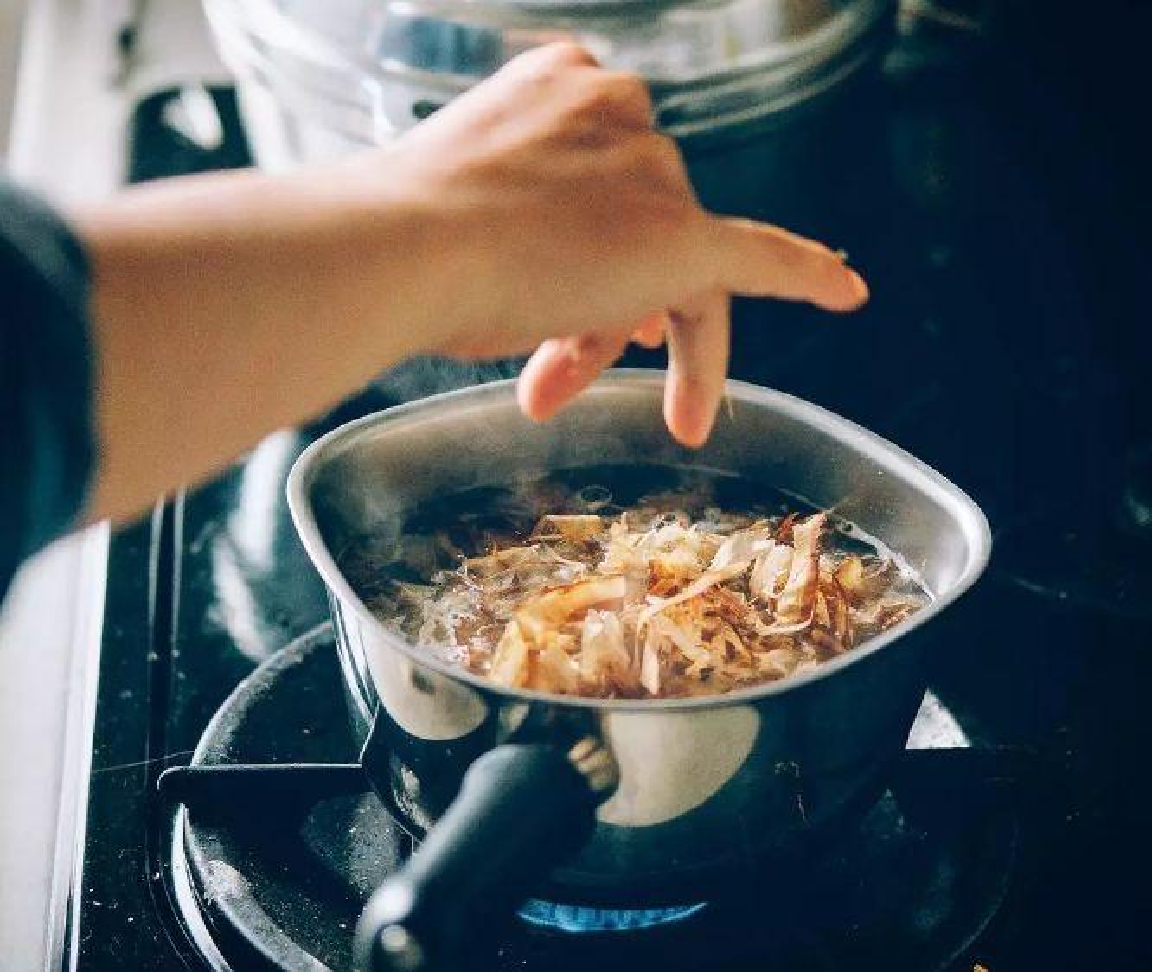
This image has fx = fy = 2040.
[request] What distance separates the metal saucepan seen at (x=595, y=751) from the camera? (Unit: millimeters) No need to be exact.
[reply] Around 483 millimetres.
[request] As seen in the photo, which lies farther from the camera: the point at (x=237, y=31) or the point at (x=813, y=625)?
[reply] The point at (x=237, y=31).
[request] Distance of the point at (x=552, y=282) from camera < 780 millimetres?
[reply] Yes.
[request] Work out how far the point at (x=813, y=625) is from the metal saucepan seen at (x=595, y=751). (Unit: millimeters) No need to be exact.
[reply] Around 89 millimetres.
[request] Distance from the point at (x=237, y=31) to the point at (x=1064, y=595)? (Unit: millimeters) No need to be exact.
[reply] Around 346 millimetres.
[request] Depth estimate for the point at (x=1064, y=595), please. (Unit: millimeters) No need to be exact.
[reply] Around 671 millimetres.
